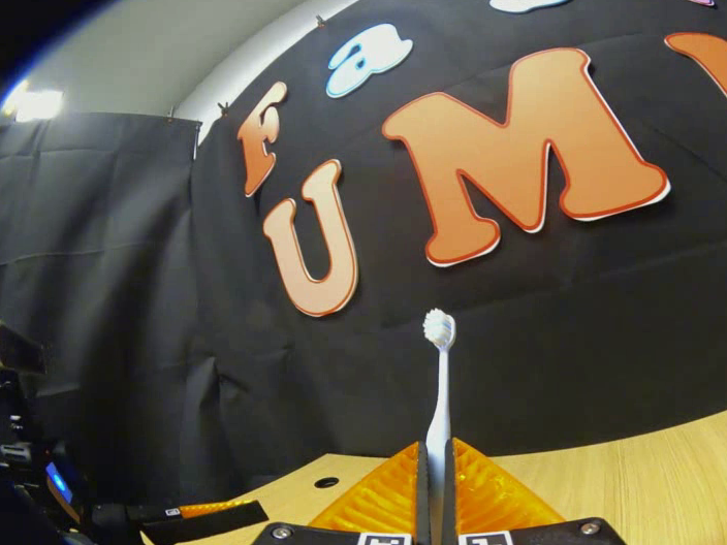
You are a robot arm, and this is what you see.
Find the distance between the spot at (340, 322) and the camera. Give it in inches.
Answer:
~25.1 in.
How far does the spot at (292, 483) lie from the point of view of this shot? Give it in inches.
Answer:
~22.2 in.
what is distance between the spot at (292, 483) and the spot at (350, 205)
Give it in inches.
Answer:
~25.7 in.
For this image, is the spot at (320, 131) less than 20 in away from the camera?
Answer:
No.
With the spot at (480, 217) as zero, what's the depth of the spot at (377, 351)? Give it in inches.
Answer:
~6.1 in.
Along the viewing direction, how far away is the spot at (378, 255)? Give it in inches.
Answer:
~21.8 in.
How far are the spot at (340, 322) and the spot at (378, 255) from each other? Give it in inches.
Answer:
~7.0 in.
